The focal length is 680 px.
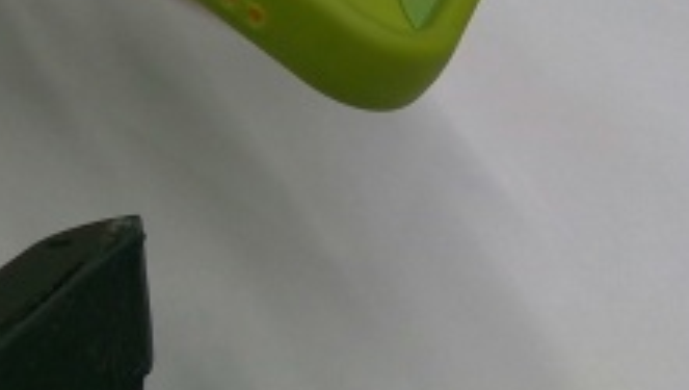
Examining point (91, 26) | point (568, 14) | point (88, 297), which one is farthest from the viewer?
point (568, 14)

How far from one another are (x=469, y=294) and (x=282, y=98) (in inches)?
3.13

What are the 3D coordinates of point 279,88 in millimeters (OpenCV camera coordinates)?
(-19, -32, 205)

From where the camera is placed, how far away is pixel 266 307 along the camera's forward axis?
0.552ft

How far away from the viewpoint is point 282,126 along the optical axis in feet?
0.650

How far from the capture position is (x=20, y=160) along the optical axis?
0.166m

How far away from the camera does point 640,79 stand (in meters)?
0.280

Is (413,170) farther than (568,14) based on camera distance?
No

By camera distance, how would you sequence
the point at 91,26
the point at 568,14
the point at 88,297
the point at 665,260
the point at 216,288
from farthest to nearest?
the point at 568,14 > the point at 665,260 > the point at 91,26 > the point at 216,288 > the point at 88,297

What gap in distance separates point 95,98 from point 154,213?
36 millimetres

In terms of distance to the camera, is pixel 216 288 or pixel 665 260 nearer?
pixel 216 288

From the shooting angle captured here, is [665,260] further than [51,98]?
Yes

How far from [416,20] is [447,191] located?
10.2 cm

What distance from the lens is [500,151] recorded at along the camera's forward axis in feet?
0.739

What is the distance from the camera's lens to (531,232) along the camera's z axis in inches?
8.33

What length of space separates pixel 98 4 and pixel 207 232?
0.076 meters

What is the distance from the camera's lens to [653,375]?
0.199 meters

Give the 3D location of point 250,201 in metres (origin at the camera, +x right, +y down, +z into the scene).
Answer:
(-0.024, 0.002, 0.182)

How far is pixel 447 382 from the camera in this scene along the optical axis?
175 millimetres

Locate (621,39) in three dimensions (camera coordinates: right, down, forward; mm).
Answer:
(124, -70, 291)

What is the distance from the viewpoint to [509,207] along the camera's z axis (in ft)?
0.701

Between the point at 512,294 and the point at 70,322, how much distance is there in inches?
5.79

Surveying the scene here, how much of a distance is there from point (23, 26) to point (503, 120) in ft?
0.490
